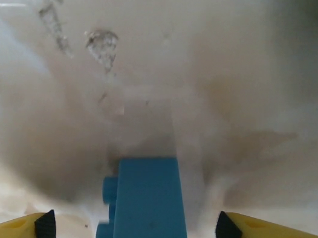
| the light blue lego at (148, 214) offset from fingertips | 0.3 centimetres right, 2.4 centimetres up and 2.0 centimetres back |
